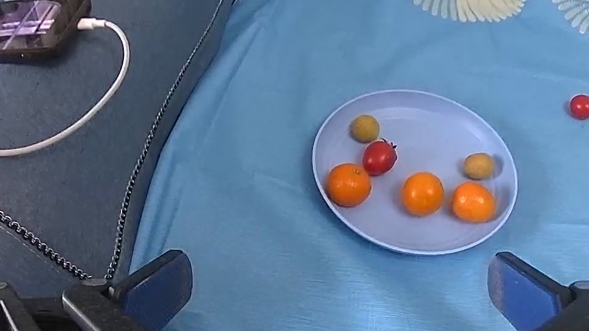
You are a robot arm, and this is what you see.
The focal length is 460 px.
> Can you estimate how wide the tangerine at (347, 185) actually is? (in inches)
It measures about 1.6 in.
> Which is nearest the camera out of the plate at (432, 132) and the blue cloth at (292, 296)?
The blue cloth is nearer the lens.
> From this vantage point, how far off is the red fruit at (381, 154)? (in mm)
It's roughly 421 mm from the lens.
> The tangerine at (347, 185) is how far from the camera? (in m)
That's 0.392 m.
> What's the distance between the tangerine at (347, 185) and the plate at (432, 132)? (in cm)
Approximately 12.7 cm.
